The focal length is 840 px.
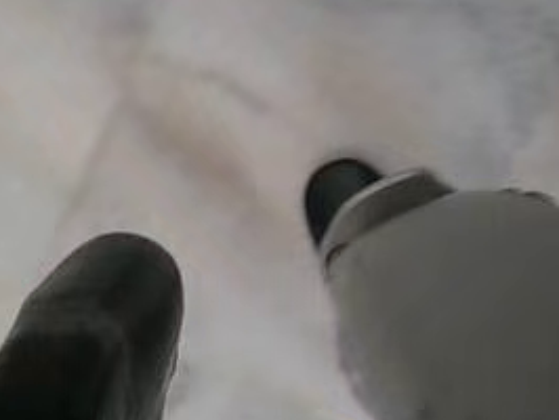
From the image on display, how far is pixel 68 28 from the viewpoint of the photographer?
58.5cm

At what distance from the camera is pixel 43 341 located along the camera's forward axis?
7.2 cm

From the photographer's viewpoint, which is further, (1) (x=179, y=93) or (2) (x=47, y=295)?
(1) (x=179, y=93)

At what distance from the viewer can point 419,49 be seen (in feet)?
1.857

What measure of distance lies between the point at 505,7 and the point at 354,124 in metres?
0.128

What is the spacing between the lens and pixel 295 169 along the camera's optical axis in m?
0.582

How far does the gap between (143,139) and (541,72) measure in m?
0.276

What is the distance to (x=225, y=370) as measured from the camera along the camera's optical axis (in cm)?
60.2

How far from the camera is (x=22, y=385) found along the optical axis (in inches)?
2.62

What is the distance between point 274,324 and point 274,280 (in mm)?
32

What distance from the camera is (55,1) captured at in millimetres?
583

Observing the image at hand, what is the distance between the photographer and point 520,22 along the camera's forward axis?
0.558 metres

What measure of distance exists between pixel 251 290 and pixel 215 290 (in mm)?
25

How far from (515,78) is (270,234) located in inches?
7.84

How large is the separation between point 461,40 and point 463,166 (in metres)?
0.085

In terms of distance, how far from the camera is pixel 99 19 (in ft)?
1.911

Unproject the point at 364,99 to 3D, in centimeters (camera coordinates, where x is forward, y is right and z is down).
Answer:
(57.3, 5.9, -7.5)

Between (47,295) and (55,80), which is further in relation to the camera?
(55,80)

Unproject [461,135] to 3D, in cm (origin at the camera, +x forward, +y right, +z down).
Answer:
(57.1, 12.5, -5.1)

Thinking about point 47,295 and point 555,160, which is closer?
point 47,295

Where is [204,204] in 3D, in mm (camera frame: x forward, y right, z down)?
(590, -51, -3)
